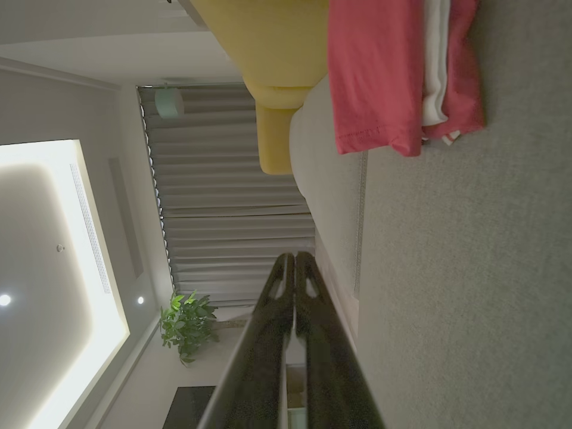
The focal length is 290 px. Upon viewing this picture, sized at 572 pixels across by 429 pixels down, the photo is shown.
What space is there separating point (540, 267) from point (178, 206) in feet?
13.062

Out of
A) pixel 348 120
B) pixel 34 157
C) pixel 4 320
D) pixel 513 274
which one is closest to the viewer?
pixel 513 274

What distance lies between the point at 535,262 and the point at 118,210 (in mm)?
3870

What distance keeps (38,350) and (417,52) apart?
10.750ft

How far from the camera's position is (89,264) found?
298.4 centimetres

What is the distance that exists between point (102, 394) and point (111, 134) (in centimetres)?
273.7

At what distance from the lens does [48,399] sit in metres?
2.369

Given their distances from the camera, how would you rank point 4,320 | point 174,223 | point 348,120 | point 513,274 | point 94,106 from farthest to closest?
point 174,223 → point 94,106 → point 4,320 → point 348,120 → point 513,274

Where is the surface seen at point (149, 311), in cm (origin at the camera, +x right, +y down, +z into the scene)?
(-186.9, 133.7, 395.7)

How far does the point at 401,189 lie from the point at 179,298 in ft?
12.143

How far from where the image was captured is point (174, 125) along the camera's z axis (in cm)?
355.5

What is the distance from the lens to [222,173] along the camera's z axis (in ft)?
12.165

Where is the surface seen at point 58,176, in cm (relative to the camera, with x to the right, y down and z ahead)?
(-202.3, -33.6, 264.2)

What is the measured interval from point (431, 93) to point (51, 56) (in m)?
2.579

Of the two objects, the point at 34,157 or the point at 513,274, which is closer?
the point at 513,274

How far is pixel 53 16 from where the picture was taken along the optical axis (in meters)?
1.572

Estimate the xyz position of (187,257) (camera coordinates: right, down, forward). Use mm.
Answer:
(-1338, 584, 4004)

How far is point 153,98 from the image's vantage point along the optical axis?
3470 mm

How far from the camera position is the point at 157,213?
3.790m

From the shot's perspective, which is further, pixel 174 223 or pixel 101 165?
pixel 174 223

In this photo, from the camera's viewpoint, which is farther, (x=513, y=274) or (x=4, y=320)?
(x=4, y=320)

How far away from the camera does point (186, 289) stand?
4.134 m

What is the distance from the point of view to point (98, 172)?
308.6 cm
